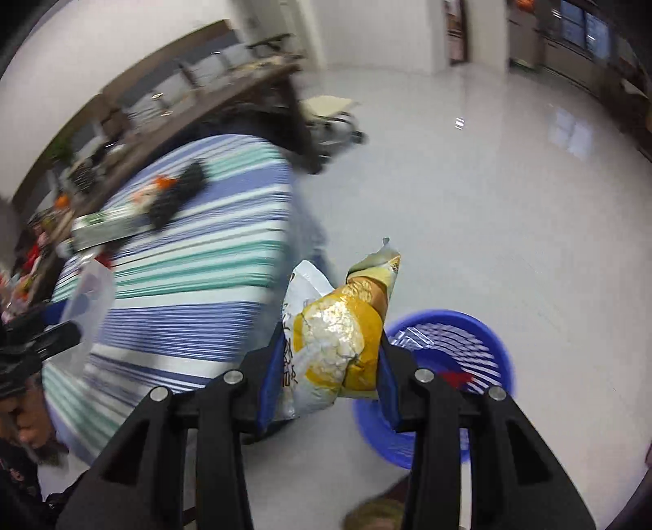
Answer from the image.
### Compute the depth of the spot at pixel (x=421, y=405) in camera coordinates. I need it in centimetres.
6.8

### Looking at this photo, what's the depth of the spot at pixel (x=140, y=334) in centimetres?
21.1

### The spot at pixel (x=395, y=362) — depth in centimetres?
9.0

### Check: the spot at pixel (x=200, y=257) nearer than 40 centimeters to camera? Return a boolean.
True

